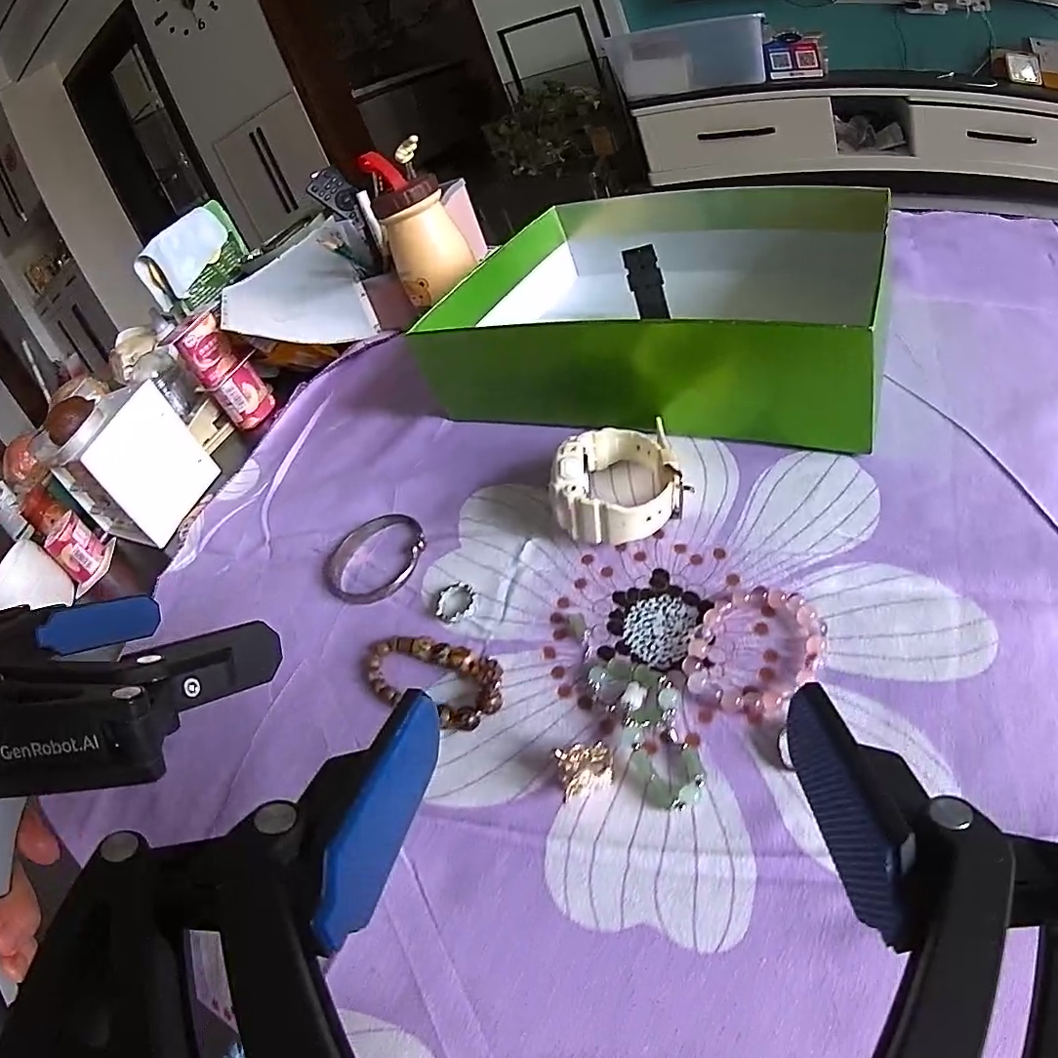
1. Someone wants to drag the green box located at (769,347) to the cream watch. Do they drag it right or left in the picture?
Left.
2. Assess: is the cream watch narrow enough for a finger spread of 26 millimetres? Answer yes or no.
No.
3. Considering only the image's vertical axis, to reach the cream watch, which way does the green box located at (769,347) need to move?
Down.
